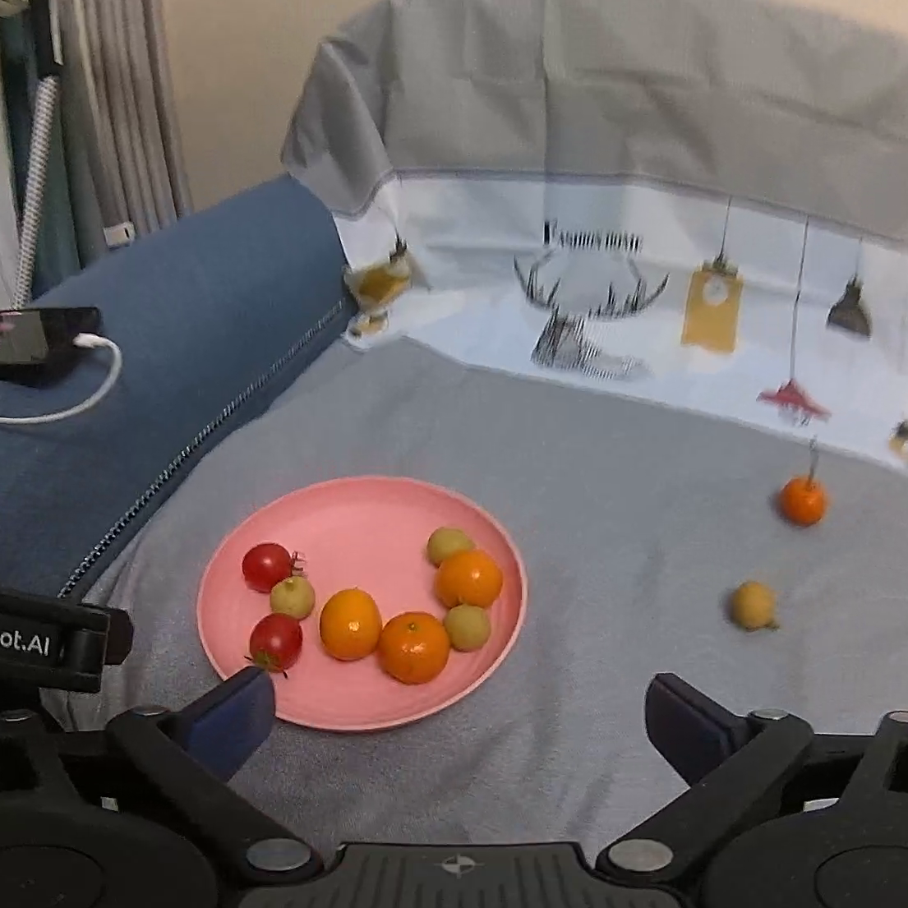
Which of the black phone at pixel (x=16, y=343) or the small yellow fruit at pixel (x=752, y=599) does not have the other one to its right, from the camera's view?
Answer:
The small yellow fruit
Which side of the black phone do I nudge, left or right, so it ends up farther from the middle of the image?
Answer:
Right
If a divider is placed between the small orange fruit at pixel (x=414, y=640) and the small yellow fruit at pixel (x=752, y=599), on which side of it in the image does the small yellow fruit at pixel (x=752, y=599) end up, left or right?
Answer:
Right
